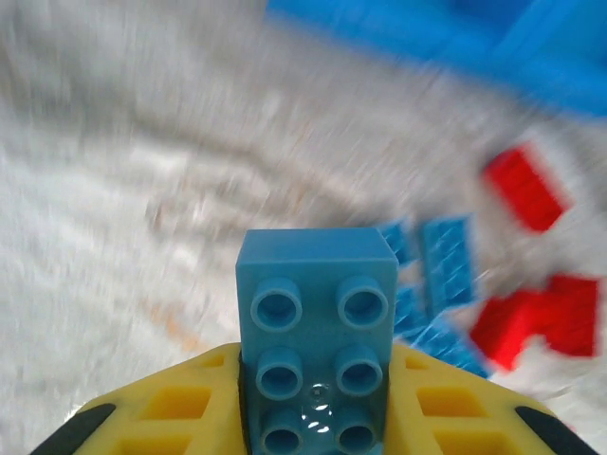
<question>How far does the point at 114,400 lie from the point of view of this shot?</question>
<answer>Estimated at 6.4 centimeters.</answer>
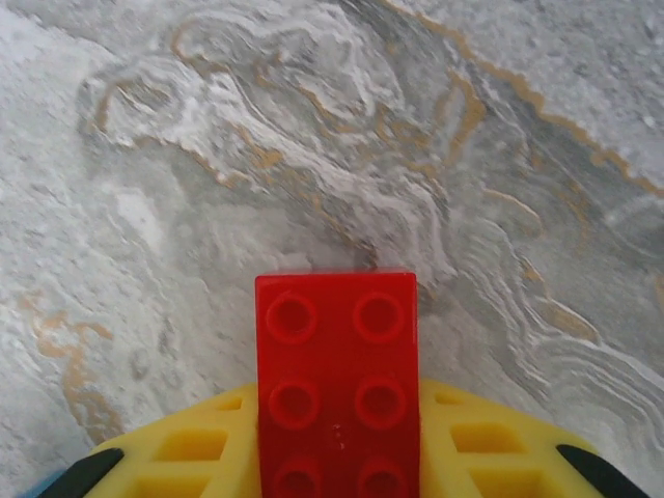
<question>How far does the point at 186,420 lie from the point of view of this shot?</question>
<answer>Estimated at 7.3 centimeters.</answer>
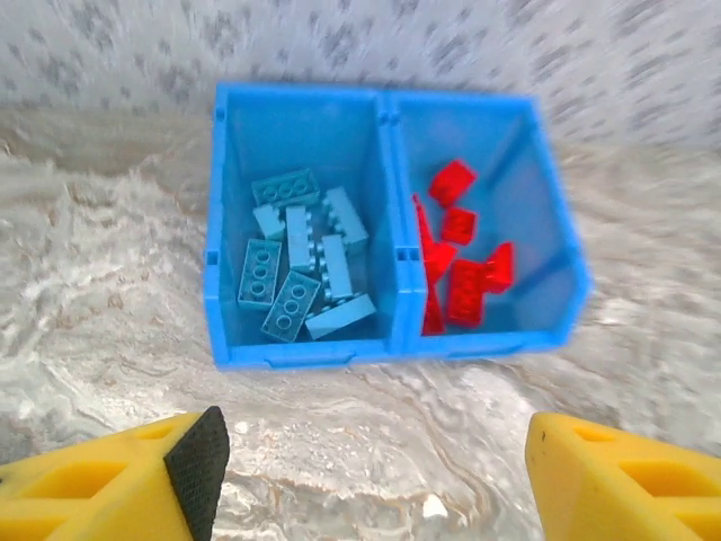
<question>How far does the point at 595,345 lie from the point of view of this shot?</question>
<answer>Estimated at 46.2 centimeters.</answer>
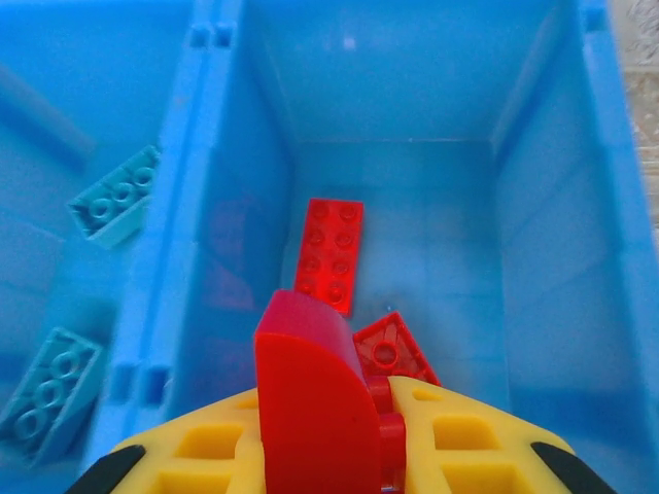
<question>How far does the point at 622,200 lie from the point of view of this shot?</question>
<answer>Estimated at 12.2 centimeters.</answer>
